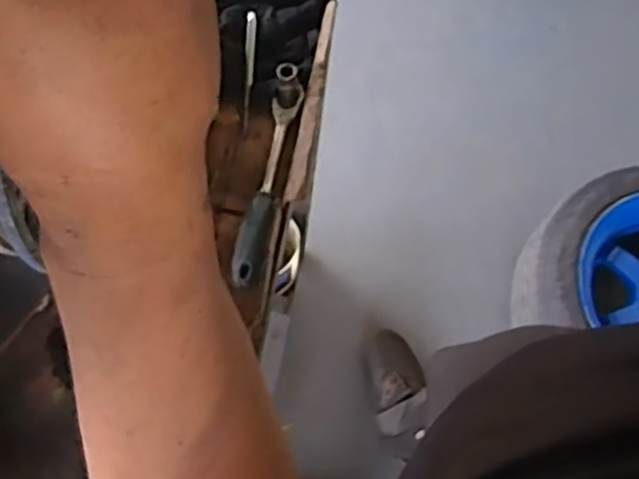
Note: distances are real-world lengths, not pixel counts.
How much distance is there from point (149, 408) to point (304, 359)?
1.190m

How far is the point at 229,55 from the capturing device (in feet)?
2.600

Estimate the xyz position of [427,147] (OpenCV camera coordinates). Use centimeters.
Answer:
(25.7, -21.9, 170.4)

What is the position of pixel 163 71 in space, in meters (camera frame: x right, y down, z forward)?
(-0.038, -0.041, 0.173)

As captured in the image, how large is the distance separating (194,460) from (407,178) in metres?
1.467

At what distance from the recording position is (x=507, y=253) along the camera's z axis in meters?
1.697

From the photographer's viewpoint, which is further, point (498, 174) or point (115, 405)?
point (498, 174)

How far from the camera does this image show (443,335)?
63.85 inches

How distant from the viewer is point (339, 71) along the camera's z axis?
5.341 ft

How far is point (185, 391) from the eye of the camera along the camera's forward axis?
0.235 m

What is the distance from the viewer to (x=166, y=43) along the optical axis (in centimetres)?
16.9

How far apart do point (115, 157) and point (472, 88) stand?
5.499 ft

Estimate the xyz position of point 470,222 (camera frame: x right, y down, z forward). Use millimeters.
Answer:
(359, -40, 1708)

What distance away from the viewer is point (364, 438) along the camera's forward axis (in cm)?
137.0

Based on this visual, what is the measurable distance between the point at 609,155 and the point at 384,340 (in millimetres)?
782

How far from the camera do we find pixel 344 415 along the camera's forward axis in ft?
4.550

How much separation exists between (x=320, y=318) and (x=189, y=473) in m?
1.183

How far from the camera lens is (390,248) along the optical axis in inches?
64.94

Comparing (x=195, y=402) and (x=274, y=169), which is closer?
(x=195, y=402)

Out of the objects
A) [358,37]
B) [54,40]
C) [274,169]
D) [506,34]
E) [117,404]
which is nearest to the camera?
[54,40]

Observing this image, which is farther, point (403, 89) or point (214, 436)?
point (403, 89)

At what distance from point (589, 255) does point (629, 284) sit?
0.100 meters

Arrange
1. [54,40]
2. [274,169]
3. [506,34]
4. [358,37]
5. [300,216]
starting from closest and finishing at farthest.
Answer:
1. [54,40]
2. [274,169]
3. [300,216]
4. [358,37]
5. [506,34]
